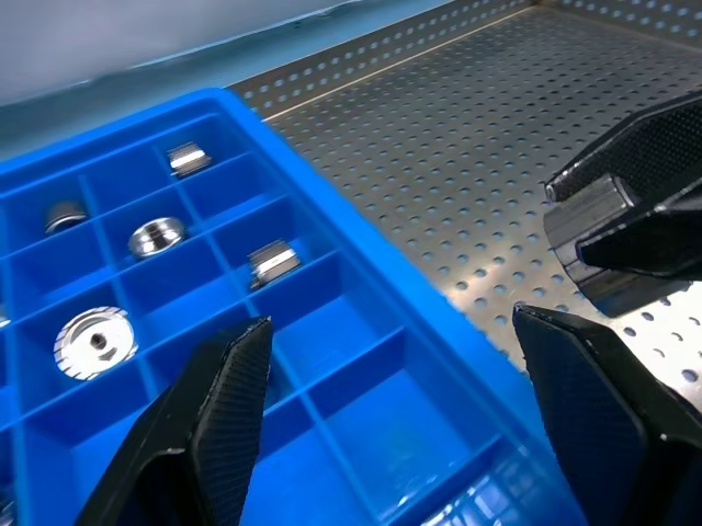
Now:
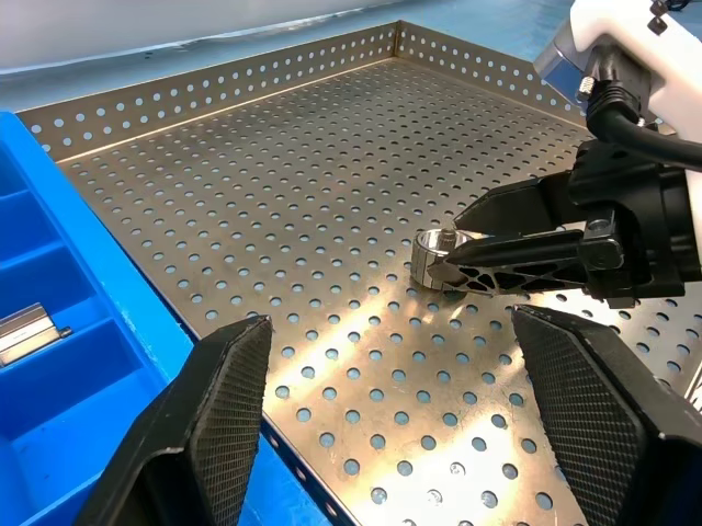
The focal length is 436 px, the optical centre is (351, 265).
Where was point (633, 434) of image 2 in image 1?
on the gripper
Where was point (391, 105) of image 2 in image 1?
[536, 59]
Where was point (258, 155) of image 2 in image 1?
[412, 115]
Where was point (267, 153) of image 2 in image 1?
[420, 114]
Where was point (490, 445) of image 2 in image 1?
hidden
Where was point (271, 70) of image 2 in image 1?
[417, 32]
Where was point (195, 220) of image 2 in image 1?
[366, 175]
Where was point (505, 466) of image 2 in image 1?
hidden
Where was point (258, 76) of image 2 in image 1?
[405, 38]
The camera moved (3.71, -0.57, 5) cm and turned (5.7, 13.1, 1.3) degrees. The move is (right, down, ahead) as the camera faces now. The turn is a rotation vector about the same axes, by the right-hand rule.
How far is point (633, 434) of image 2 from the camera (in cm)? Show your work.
Same point in image 1: it moves with the camera, so can't triangulate
Depth by eye ≈ 6.1 cm
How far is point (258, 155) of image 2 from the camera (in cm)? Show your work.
Same point in image 1: (412, 115)
Lens distortion: small
With the camera's turn undone = (412, 115) rotated by (-5.7, -13.1, -1.3) degrees = (309, 163)
Disparity in x = 309 - 258 = 51 px
Pixels from centre = 309 - 351 = -42 px
Depth = (focal length · move right - pixels from centre · move ahead) / disparity = (436 · 3.71 - (-42) · 5) / 51 = (1617.56 - (-210)) / 51 = 1827.56 / 51 = 35.8 cm
